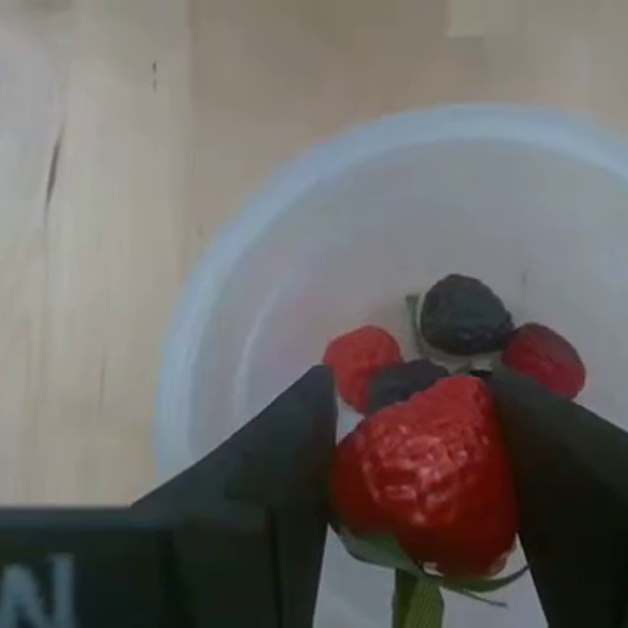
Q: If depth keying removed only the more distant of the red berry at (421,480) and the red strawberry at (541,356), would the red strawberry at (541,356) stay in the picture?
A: no
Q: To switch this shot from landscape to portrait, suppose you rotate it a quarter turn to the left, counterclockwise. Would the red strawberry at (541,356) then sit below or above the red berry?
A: above
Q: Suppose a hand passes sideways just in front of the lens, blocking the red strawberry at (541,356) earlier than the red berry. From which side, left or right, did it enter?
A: right
